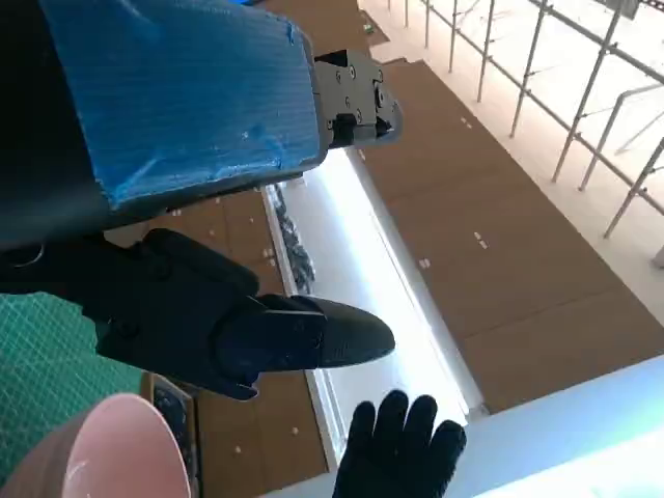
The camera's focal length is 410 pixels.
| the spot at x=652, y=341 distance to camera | 1.6 m |
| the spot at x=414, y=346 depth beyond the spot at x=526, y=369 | 0.4 m |
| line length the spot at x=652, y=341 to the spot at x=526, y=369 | 0.5 m |
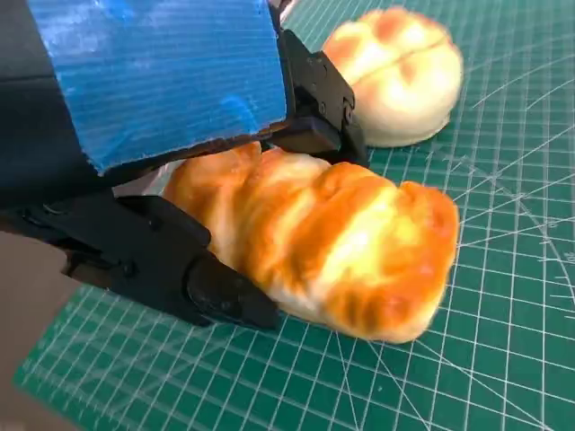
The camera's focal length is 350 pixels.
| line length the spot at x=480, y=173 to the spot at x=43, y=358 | 0.2 m |
